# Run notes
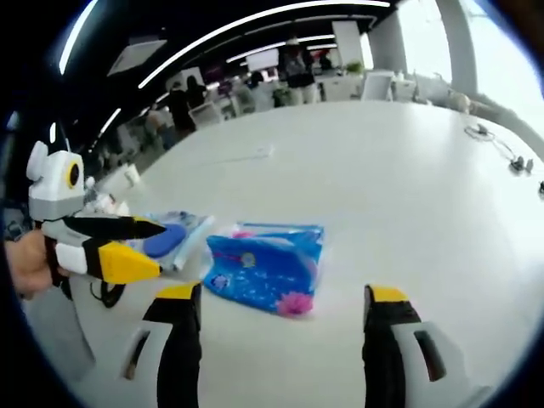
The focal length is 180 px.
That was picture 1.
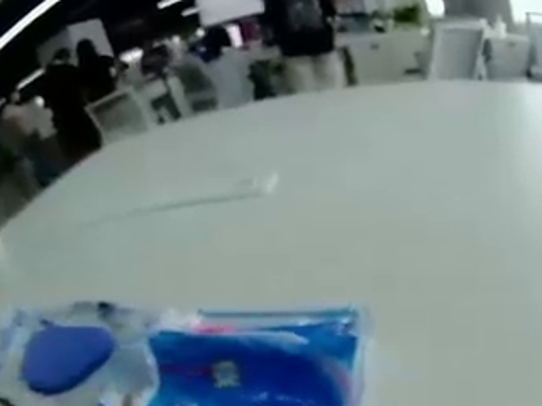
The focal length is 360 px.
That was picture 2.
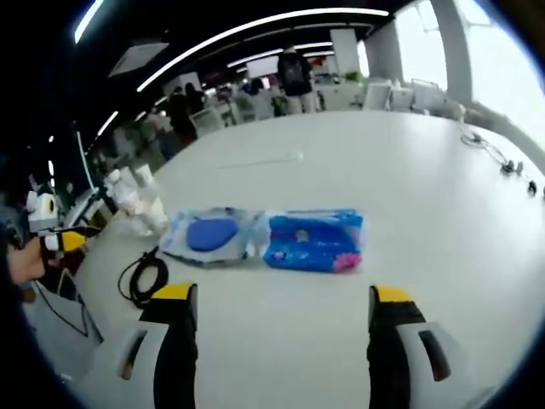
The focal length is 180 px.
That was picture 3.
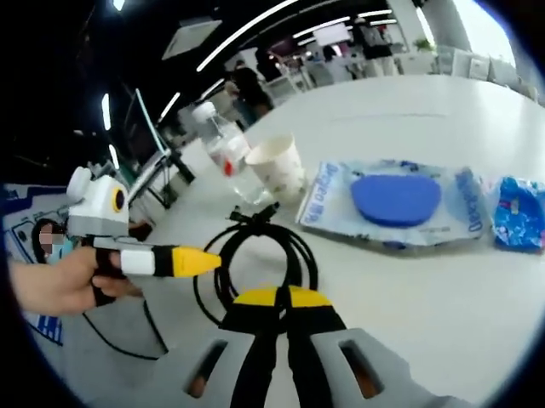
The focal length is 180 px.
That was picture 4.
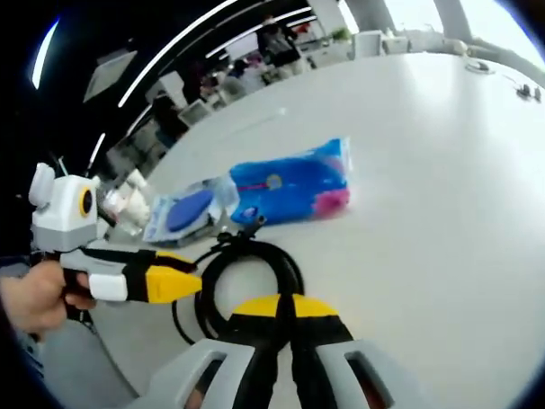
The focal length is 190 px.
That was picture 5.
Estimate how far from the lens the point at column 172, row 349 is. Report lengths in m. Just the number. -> 0.13
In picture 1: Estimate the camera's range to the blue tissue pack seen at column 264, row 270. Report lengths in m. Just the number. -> 0.18
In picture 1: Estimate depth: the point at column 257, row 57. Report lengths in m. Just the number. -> 2.39
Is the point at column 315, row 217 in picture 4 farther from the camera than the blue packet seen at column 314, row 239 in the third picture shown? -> No
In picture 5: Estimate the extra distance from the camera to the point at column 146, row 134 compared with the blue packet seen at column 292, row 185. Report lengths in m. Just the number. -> 3.52
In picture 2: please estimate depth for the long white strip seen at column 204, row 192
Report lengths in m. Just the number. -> 0.50
